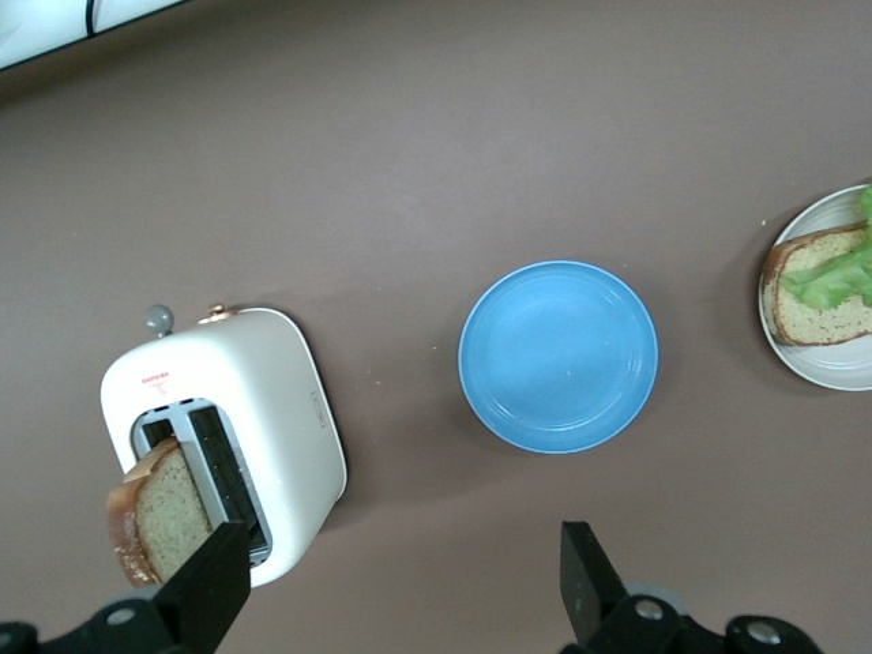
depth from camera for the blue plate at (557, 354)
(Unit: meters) 0.548m
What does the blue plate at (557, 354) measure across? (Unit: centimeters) 19.9cm
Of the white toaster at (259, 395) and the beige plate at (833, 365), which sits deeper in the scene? the beige plate
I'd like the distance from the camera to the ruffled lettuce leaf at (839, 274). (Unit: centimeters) 48.2cm
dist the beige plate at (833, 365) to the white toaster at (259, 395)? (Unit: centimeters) 55.2cm
